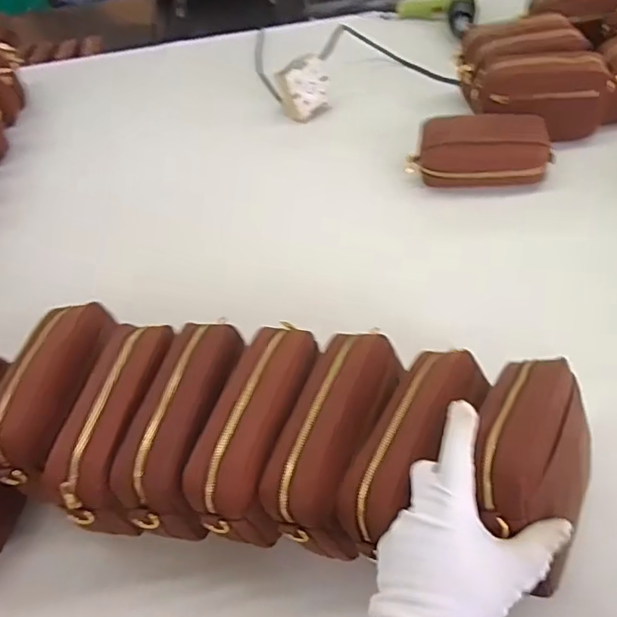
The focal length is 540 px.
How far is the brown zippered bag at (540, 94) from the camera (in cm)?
85.8
